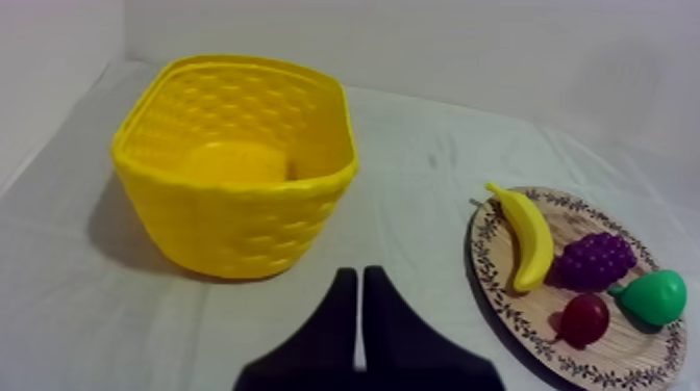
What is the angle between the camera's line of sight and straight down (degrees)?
51 degrees
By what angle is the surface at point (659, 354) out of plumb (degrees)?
82 degrees
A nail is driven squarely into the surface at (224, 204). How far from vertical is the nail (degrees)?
86 degrees
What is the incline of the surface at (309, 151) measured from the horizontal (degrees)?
73 degrees
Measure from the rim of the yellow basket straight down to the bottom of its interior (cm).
11.1 centimetres
